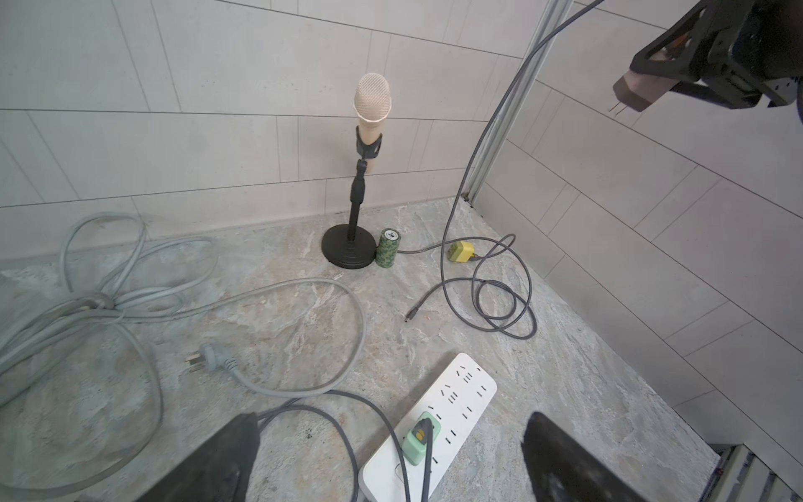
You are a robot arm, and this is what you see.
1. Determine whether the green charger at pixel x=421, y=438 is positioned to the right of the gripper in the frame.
Yes.
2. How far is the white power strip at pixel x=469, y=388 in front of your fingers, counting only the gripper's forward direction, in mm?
221 millimeters.
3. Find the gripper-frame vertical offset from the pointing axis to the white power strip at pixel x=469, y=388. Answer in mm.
243 millimeters down.
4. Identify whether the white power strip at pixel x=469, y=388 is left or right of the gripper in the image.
Right.
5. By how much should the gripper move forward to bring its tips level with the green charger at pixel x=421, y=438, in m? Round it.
0.12 meters.
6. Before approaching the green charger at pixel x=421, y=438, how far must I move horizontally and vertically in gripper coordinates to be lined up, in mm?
33 millimeters right, then 197 millimeters down.
